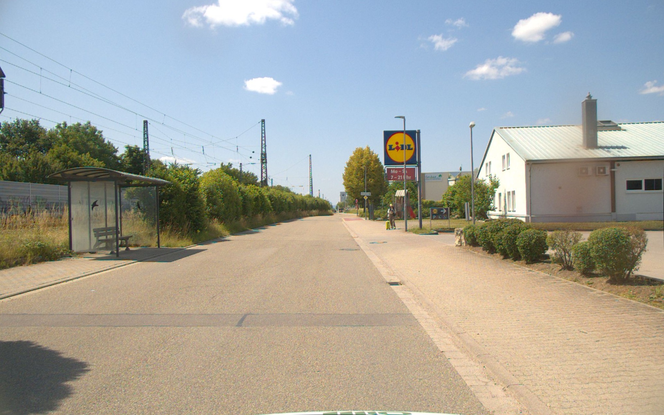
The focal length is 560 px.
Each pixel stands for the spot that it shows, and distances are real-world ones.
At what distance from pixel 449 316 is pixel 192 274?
769 cm

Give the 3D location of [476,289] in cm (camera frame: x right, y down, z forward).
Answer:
(263, 155, 1059)

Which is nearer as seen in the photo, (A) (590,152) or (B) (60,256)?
(B) (60,256)

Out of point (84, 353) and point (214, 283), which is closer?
point (84, 353)

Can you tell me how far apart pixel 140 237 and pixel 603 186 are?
28.5 meters

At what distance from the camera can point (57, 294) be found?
34.8 feet

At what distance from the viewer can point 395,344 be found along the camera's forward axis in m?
6.60

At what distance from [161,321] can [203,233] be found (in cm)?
1877

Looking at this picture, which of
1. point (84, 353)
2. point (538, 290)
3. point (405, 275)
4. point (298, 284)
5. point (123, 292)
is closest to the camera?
point (84, 353)

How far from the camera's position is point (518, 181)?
3834 centimetres

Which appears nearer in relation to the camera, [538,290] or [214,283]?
[538,290]

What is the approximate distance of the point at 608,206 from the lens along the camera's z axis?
3578 centimetres

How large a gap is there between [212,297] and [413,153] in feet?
80.5

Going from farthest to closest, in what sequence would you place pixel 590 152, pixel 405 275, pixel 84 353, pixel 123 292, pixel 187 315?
pixel 590 152 → pixel 405 275 → pixel 123 292 → pixel 187 315 → pixel 84 353

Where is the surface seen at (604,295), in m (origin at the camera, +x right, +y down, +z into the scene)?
(4.36, 1.42, 9.13)

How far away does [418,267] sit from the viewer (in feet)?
48.1

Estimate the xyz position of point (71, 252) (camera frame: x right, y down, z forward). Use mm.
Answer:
(-8022, 1379, 16831)

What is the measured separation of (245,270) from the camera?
14.7 m

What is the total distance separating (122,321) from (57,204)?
167 ft

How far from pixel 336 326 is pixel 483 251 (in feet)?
35.4

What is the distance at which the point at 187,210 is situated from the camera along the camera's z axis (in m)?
25.6

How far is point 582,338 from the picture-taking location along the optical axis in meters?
6.56

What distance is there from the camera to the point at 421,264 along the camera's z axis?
15591 millimetres
